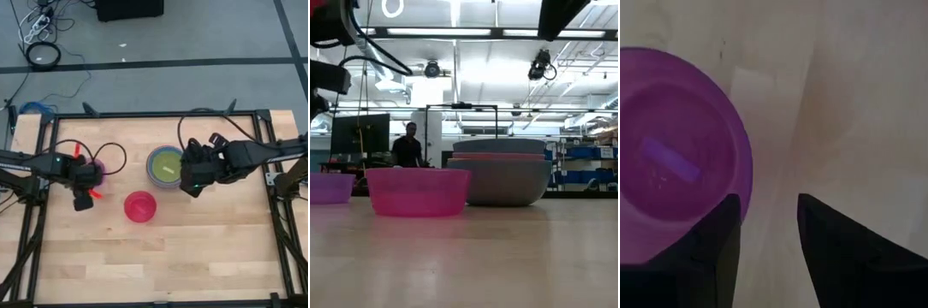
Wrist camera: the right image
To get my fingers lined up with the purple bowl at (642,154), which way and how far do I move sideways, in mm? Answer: 79 mm left
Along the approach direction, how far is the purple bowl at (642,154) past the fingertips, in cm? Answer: 7.6 cm
